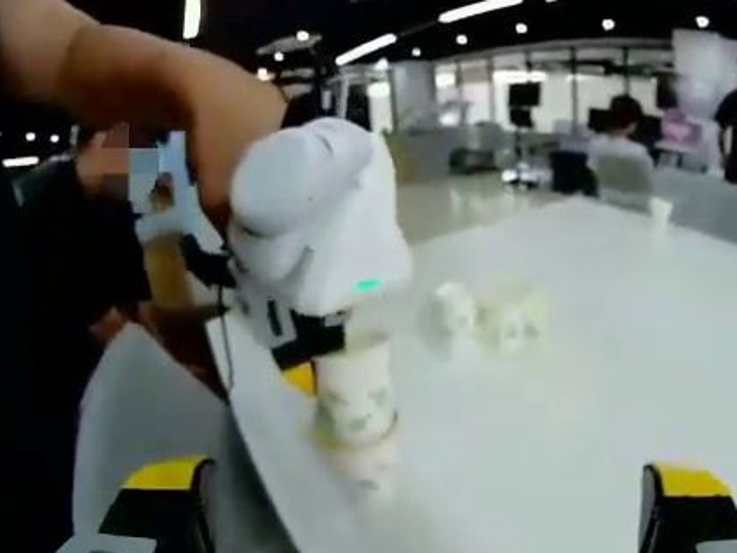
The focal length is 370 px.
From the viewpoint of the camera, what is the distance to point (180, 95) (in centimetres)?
19.4

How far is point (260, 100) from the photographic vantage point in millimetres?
208

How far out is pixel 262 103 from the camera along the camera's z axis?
20.8 centimetres

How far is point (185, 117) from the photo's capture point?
200mm

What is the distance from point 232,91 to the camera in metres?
0.20

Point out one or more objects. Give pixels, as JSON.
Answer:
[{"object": "printed paper cup", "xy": [354, 393]}]

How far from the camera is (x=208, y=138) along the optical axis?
19.9 centimetres

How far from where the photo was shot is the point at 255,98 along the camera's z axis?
206 millimetres
